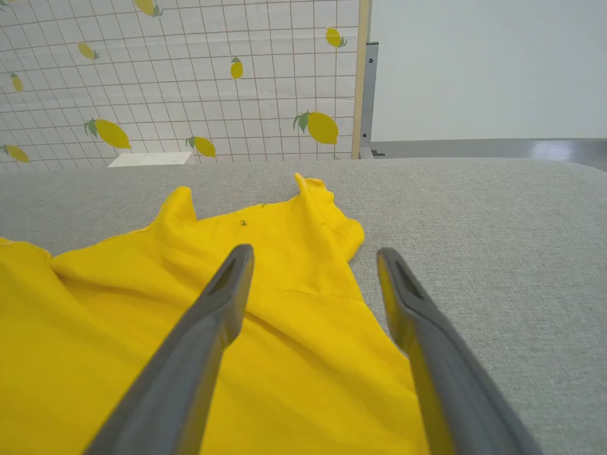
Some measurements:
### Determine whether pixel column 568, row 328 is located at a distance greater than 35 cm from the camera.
No.

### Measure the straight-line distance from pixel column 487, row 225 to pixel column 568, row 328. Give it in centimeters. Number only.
9.8

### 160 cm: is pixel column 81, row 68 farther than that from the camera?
No.

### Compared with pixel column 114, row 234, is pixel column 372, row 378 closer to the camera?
Yes.

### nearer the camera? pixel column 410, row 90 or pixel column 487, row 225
pixel column 487, row 225

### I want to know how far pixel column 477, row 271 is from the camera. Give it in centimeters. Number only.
21.4

